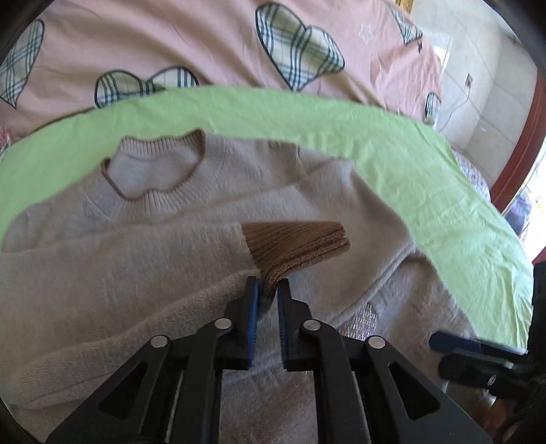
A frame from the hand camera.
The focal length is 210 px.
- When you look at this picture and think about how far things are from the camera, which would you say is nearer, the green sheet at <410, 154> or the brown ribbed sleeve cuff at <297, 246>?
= brown ribbed sleeve cuff
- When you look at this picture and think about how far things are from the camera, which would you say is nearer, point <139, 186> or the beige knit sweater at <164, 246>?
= beige knit sweater at <164, 246>
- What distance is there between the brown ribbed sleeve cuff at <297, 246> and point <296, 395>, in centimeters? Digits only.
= 10.3
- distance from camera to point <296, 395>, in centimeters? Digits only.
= 10.8
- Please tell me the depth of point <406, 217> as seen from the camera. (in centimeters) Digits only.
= 25.7
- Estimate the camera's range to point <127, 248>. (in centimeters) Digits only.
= 14.1
